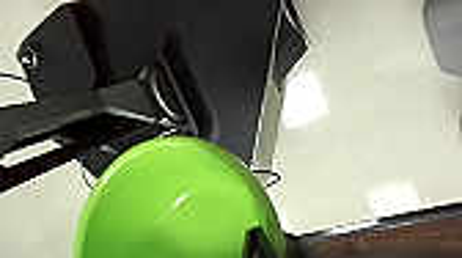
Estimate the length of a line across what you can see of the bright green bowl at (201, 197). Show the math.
Actual size: about 12.3 cm
Opposite edges: (89, 197), (268, 197)
Size in pixels = 268 - 89 = 179 px
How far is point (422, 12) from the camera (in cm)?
60.9
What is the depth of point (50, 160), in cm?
26.7
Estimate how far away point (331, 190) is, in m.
0.773
